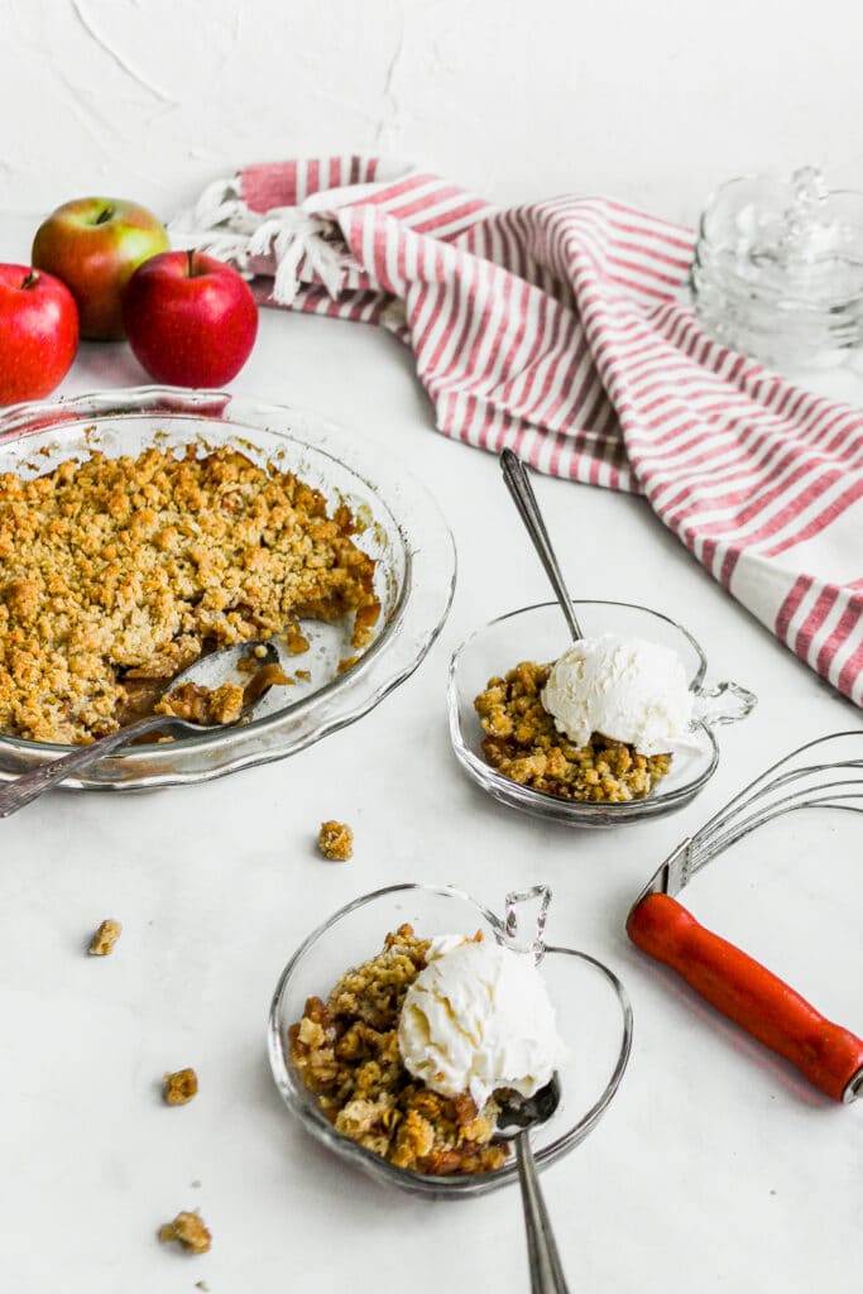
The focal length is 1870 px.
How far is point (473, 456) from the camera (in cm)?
95.2
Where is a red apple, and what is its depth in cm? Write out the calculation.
Location: (97, 257)
Opposite edges: (92, 339), (101, 199)
Apparent span = sqrt((101 - 92)^2 + (339 - 199)^2) = 140 px
Actual span: about 7.5 cm
Distance from the camera = focal length * actual span / apparent span = 1870 * 7.5 / 140 = 100.2 cm
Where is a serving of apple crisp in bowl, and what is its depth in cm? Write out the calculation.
Location: (442, 1035)
Opposite edges: (269, 1035), (629, 1035)
Apparent span = 629 - 269 = 360 px
Actual span: about 12.0 cm
Distance from the camera = focal length * actual span / apparent span = 1870 * 12.0 / 360 = 62.3 cm
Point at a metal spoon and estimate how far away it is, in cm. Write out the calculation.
Location: (537, 532)
Opposite edges: (504, 449), (579, 637)
Apparent span = sqrt((579 - 504)^2 + (637 - 449)^2) = 202 px
Actual span: about 8.9 cm
Distance from the camera = focal length * actual span / apparent span = 1870 * 8.9 / 202 = 82.4 cm
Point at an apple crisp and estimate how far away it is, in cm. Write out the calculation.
Location: (379, 1073)
Opposite edges: (337, 982), (446, 1172)
Apparent span = sqrt((446 - 337)^2 + (1172 - 982)^2) = 219 px
Actual span: about 7.2 cm
Distance from the camera = focal length * actual span / apparent span = 1870 * 7.2 / 219 = 61.5 cm
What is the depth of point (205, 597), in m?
0.809
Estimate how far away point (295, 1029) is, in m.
0.639
